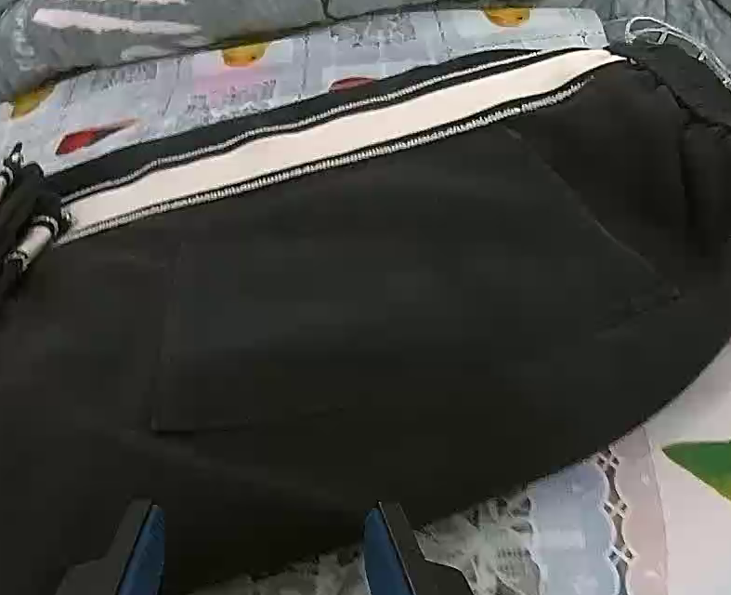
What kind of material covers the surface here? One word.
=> Fabric
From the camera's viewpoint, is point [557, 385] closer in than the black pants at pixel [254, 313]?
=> Yes
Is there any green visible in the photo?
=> Yes, at the right edge.
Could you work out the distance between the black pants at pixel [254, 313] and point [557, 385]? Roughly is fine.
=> 10 centimeters
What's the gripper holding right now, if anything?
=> Nothing, its jaws are open and empty.
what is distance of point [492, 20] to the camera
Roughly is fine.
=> 46 centimeters
